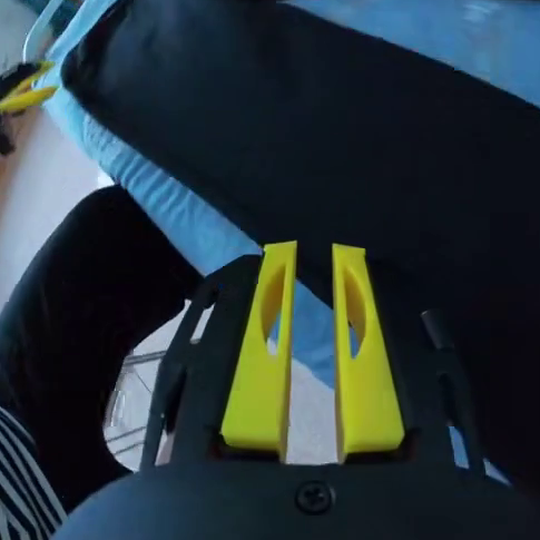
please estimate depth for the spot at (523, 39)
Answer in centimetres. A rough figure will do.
18 centimetres
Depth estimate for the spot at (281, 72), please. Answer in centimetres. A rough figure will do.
29 centimetres
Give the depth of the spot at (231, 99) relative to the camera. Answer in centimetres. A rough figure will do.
32 centimetres
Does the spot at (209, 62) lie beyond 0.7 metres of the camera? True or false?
false
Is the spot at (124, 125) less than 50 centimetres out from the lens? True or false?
true
